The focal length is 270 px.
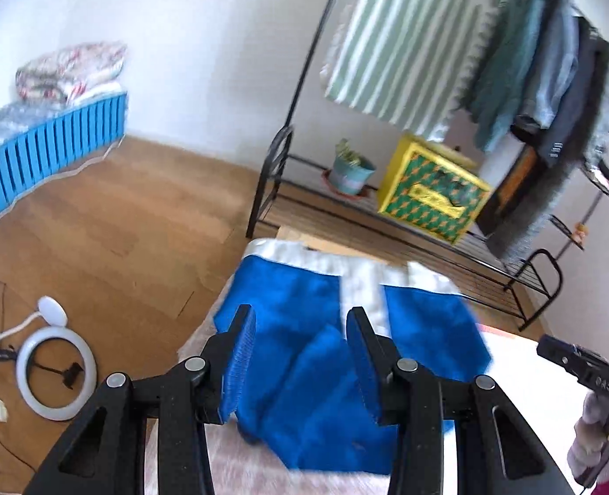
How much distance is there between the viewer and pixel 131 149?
1256 millimetres

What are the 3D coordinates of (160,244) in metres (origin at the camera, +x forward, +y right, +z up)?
(0.857, -0.500, 0.012)

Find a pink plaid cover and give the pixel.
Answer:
(298, 494)

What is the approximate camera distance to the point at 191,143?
1.298 meters

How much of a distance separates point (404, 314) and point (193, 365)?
1.051 feet

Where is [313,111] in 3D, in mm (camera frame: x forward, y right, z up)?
(1060, 41, 577)

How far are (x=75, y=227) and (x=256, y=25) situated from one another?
1.132 metres

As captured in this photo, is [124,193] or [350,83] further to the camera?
[124,193]

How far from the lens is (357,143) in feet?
3.638

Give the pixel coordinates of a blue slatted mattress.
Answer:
[34, 160]

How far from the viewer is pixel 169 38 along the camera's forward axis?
3.106 ft

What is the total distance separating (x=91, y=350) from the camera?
50.2cm

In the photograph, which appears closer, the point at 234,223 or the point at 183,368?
the point at 183,368

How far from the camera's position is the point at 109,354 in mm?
522

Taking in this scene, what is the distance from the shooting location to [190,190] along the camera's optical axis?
1.133 metres

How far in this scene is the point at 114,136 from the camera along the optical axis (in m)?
1.174

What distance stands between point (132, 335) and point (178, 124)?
1.123 metres

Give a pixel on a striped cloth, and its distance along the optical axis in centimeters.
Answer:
(395, 55), 60.8 centimeters

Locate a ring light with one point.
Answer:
(56, 371)

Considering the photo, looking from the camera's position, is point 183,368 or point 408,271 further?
point 408,271

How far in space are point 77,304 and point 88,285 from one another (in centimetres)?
7.8
